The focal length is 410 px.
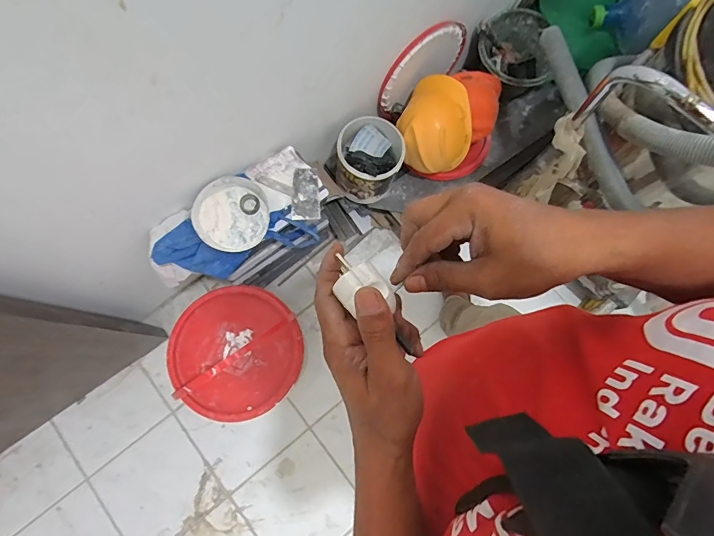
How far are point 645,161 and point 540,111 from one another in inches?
19.68

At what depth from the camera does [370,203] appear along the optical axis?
1302mm

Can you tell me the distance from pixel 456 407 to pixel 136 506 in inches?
51.61

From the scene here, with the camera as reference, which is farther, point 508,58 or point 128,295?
point 508,58

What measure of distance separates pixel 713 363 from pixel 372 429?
0.194 meters

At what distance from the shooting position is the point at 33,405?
1.170m

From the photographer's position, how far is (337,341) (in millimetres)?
295

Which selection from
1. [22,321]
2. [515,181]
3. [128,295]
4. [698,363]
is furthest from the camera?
[515,181]

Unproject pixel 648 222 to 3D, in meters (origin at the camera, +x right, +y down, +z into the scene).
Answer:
(0.195, -0.031, 0.275)

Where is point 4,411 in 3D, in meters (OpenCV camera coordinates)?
(-0.920, 0.373, 1.076)

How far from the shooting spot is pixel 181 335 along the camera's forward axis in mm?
984

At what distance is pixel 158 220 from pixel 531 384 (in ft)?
3.014

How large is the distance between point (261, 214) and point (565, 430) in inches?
35.11

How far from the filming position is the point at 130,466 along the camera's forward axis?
1261mm

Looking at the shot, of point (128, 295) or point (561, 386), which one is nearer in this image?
point (561, 386)

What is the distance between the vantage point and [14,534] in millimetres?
1226

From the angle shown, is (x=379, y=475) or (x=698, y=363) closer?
(x=698, y=363)

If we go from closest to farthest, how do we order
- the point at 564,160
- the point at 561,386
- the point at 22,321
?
1. the point at 561,386
2. the point at 22,321
3. the point at 564,160

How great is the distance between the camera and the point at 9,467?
4.161 ft

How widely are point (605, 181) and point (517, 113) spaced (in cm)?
58.7

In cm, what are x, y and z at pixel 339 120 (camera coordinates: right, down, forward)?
(-5.0, -41.7, 116.7)

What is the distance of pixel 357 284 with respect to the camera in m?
0.293

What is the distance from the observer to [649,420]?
200 mm
